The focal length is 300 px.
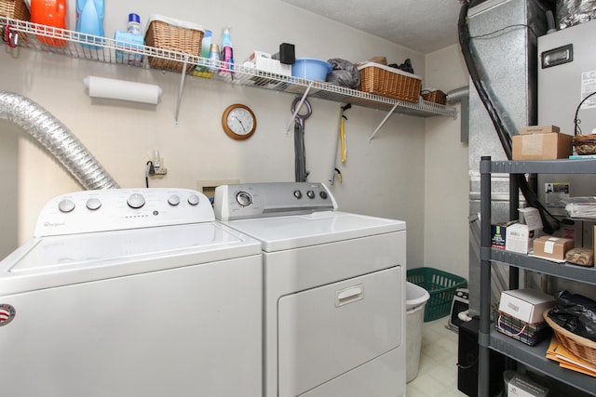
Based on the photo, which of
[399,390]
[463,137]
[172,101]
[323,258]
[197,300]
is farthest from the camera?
[463,137]

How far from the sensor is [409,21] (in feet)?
8.09

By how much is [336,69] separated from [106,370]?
208cm

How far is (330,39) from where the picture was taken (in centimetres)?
246

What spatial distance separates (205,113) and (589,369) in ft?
7.21

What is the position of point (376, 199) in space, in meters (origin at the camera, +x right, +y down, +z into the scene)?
(0.72, 0.01, 2.78)

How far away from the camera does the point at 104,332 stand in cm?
79

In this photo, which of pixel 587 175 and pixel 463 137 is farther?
pixel 463 137

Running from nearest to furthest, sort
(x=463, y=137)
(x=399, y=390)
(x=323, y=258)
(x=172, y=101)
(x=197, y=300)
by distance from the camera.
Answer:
(x=197, y=300), (x=323, y=258), (x=399, y=390), (x=172, y=101), (x=463, y=137)

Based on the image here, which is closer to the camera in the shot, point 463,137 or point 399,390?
point 399,390

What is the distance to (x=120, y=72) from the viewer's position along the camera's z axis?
1.68 m

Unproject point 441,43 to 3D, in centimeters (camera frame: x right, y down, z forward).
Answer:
(135, -146, 284)

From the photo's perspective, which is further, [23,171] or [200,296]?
[23,171]

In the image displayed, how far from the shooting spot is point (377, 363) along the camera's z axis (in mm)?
1362

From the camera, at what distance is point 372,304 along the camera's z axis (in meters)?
1.31

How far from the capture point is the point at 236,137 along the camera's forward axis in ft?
6.61

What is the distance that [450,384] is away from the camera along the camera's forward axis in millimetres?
1852

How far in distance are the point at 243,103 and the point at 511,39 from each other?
5.52 feet

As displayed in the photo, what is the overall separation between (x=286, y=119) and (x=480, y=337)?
1759mm

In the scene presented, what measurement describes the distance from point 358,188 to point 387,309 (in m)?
1.41

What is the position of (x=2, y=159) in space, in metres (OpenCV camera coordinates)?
(-1.42, -0.19, 1.45)

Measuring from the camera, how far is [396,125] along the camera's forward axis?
290 cm

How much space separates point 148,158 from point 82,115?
37cm
